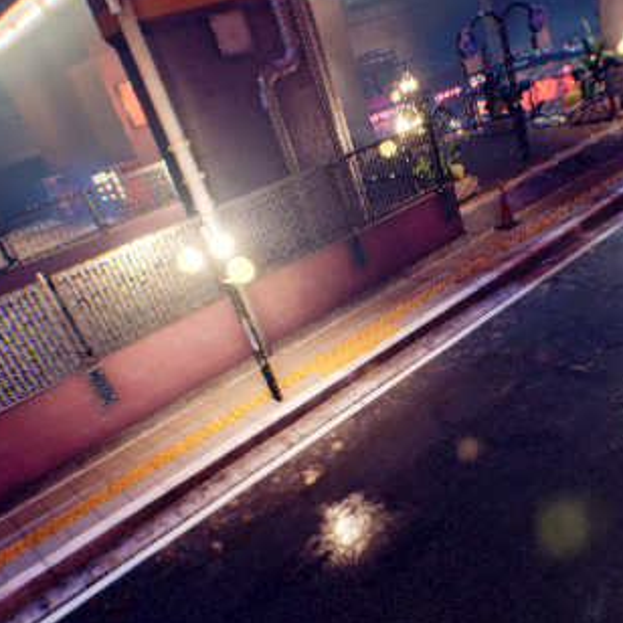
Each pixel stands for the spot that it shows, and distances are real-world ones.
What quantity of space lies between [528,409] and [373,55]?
2532 inches

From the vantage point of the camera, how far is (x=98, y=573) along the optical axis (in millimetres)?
6721

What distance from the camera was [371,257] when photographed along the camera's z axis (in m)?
11.5

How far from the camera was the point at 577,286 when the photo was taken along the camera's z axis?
937 cm

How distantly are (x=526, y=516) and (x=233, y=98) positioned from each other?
871cm

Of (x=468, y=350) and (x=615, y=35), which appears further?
(x=615, y=35)

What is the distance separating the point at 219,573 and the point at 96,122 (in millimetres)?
27275

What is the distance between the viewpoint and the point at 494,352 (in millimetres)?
8289

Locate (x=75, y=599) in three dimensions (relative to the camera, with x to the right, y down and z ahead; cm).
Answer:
(-228, 287, 646)

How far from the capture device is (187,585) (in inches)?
238

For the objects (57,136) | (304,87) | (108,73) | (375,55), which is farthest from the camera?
(375,55)

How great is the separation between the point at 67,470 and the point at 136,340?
188cm

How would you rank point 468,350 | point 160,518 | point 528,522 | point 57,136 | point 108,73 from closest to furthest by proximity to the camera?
point 528,522 → point 160,518 → point 468,350 → point 108,73 → point 57,136

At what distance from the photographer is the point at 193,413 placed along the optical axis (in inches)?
361

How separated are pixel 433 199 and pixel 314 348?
4.14m

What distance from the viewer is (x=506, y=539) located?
16.7 ft

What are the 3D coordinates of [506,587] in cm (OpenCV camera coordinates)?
(151, 214, 459)

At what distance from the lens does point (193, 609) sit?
5.69 m

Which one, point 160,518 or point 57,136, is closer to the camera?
point 160,518

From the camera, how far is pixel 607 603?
4.12m

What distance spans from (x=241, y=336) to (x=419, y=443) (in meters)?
4.10

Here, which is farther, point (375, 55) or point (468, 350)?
point (375, 55)

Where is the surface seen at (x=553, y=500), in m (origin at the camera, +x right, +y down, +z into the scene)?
(2.14, 1.68, 5.30)
